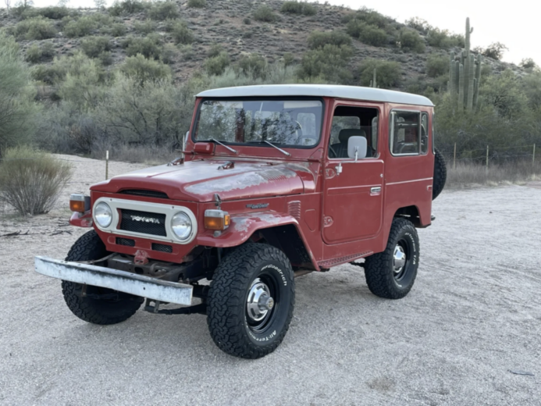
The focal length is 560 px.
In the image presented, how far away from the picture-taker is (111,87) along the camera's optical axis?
27088 millimetres

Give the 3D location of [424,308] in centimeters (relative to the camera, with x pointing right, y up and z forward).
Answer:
(160, -109, 583)

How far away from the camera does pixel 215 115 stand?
561cm

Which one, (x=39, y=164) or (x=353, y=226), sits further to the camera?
(x=39, y=164)

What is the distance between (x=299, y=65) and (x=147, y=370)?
3458 cm

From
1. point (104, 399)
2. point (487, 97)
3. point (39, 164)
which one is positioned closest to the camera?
point (104, 399)

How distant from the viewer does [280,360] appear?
14.3 ft

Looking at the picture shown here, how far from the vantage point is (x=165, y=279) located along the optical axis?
4.25m

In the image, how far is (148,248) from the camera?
4.39 m

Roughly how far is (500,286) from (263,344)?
3.67 metres

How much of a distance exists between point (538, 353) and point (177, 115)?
786 inches

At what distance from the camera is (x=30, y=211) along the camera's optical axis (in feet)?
34.8

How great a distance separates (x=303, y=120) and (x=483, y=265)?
410 centimetres

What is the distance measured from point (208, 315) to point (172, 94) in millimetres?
20826

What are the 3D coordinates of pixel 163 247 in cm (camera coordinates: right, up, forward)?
(-83, -34, 434)

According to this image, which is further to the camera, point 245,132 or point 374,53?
point 374,53

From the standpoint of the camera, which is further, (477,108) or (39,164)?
(477,108)

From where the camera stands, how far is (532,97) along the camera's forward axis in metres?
33.5

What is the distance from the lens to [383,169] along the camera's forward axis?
18.6 ft

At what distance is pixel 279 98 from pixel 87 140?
20.2m

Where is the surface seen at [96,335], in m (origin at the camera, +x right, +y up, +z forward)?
(-1.49, -1.14, 4.81)

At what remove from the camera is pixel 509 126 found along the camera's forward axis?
74.4 feet

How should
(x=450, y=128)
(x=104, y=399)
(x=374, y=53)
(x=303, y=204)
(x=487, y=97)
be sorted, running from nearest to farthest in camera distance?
(x=104, y=399) < (x=303, y=204) < (x=450, y=128) < (x=487, y=97) < (x=374, y=53)
